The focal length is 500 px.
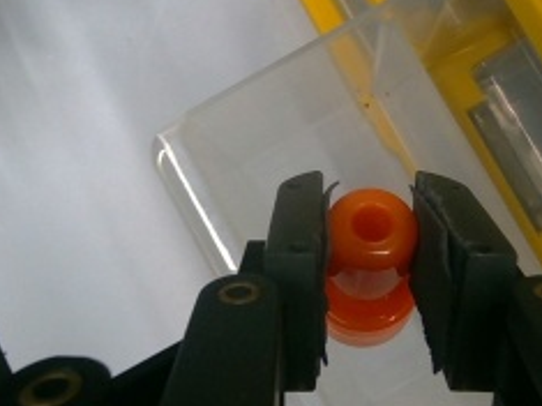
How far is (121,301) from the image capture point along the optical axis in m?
0.340

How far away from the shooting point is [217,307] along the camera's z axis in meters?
0.070

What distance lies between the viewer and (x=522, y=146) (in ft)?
0.684

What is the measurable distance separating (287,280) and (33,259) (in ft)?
1.027

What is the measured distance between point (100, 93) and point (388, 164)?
0.657 feet

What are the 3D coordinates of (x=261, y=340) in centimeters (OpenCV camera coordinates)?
(-0.1, 1.7, 6.3)

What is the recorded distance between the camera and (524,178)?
208 millimetres

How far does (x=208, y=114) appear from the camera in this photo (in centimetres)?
14.9

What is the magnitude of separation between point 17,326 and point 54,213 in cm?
7.6

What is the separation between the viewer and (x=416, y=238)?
9.8 cm

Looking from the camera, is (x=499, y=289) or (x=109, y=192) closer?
(x=499, y=289)

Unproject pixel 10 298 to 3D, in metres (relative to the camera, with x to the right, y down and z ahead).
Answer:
(-0.168, 0.062, 0.347)

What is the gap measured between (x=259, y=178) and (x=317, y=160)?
0.133 feet

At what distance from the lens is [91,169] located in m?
0.349

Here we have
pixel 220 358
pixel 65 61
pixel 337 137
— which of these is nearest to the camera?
pixel 220 358

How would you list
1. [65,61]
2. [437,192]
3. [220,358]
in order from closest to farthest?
1. [220,358]
2. [437,192]
3. [65,61]

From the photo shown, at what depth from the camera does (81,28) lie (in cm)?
35.8

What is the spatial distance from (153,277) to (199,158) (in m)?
0.204

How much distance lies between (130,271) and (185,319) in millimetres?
48

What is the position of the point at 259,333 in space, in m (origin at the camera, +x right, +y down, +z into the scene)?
(-0.001, 0.017, 0.065)

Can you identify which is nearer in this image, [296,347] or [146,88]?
[296,347]

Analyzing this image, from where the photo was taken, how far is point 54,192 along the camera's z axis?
350 mm

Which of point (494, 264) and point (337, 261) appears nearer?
point (494, 264)
